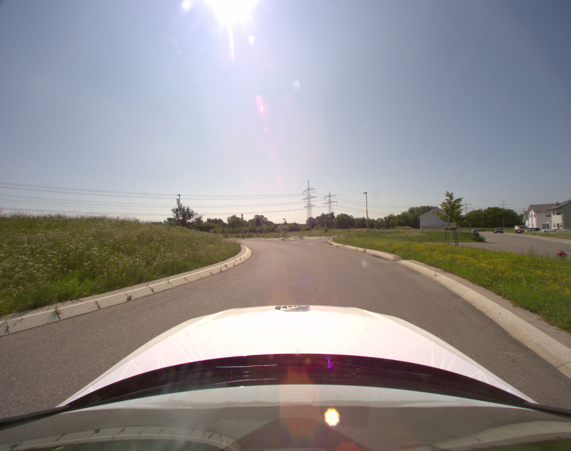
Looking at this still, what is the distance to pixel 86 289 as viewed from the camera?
4.36 meters

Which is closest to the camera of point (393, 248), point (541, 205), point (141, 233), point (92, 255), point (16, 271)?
point (16, 271)

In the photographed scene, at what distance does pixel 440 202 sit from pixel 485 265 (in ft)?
39.1

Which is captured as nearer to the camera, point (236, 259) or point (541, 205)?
point (236, 259)

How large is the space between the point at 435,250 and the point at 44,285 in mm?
11761

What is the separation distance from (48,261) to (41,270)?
1.06 ft

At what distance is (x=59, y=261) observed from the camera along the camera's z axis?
5328 mm

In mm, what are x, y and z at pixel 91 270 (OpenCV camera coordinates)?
(-5063, 1171, 5467)

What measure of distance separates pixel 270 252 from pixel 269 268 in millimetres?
4726

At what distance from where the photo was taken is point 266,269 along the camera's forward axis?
756cm

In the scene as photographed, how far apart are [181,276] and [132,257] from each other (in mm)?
1736

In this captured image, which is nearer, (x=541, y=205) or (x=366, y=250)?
(x=366, y=250)

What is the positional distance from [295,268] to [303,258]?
2326 mm

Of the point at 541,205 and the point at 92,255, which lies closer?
the point at 92,255

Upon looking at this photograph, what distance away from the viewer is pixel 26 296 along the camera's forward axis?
3.65 metres

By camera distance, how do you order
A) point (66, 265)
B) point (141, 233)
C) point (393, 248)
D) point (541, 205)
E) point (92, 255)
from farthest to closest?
point (541, 205)
point (393, 248)
point (141, 233)
point (92, 255)
point (66, 265)

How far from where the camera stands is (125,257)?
22.0 ft

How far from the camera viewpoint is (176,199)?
31.8 metres

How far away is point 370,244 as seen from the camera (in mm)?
13469

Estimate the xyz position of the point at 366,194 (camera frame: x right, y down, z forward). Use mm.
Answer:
(11429, -4323, 31661)

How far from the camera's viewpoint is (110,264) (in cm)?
598

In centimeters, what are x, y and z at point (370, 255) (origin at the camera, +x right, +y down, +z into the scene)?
(396, 152, 1045)

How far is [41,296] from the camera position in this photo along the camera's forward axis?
378 centimetres
